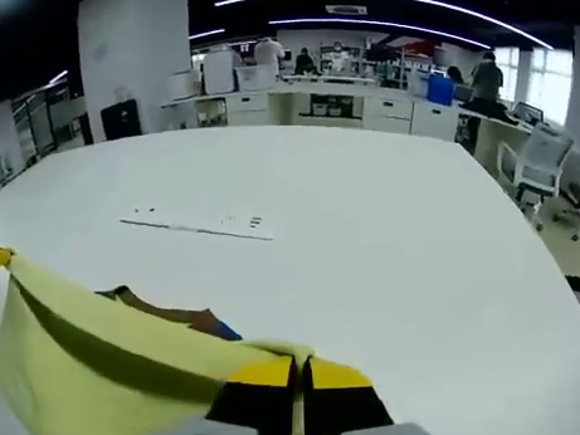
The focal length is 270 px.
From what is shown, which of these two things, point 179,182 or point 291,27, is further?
point 291,27

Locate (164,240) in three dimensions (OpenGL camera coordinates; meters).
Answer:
(-0.180, -0.031, -0.349)

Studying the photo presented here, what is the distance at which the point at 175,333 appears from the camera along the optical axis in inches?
5.10

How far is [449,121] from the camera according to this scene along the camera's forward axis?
1793 mm

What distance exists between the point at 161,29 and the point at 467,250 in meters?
3.463

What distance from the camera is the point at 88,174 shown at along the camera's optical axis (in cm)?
66.9

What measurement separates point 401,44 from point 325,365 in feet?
21.609

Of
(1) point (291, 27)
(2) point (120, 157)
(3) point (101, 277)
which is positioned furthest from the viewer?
(1) point (291, 27)

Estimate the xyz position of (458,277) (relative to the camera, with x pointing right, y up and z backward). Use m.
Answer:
(0.199, -0.068, -0.262)

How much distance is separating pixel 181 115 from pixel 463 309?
3.087m

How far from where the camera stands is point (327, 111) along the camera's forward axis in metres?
4.588

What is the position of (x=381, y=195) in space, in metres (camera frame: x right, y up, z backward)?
(0.156, 0.039, -0.432)

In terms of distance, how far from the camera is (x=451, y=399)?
0.146 m

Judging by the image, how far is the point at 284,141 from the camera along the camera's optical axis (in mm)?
708

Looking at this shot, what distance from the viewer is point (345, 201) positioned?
1.372 ft

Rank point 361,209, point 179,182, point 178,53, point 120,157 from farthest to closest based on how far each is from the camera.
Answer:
1. point 178,53
2. point 120,157
3. point 179,182
4. point 361,209

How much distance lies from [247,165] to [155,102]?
8.510 feet

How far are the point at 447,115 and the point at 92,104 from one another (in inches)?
141.24

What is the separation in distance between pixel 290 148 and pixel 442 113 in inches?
70.98

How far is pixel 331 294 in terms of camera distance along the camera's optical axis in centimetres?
25.7

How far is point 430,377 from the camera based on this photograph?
0.550 feet

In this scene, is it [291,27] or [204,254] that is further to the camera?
[291,27]

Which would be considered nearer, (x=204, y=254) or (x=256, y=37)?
(x=204, y=254)
